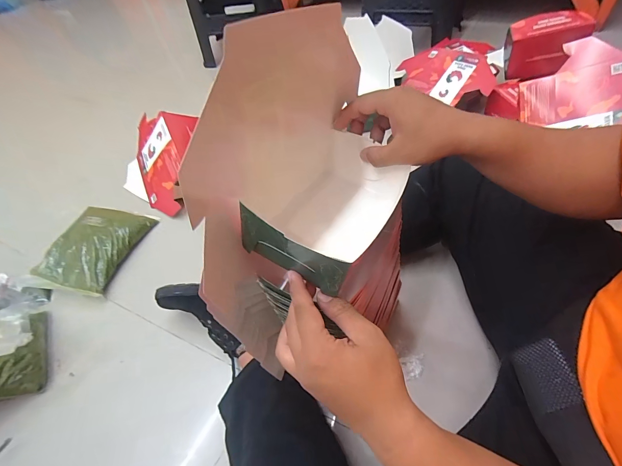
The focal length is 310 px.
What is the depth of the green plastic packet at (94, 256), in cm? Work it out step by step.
Endpoints: (31, 275), (157, 221)
Physical size ≈ 32.3 cm
Size in pixels = √((157 - 31)² + (275 - 221)²) = 137 px
Distance from the camera = focal length × physical size / size in pixels = 310 × 32.3 / 137 = 73.1 cm
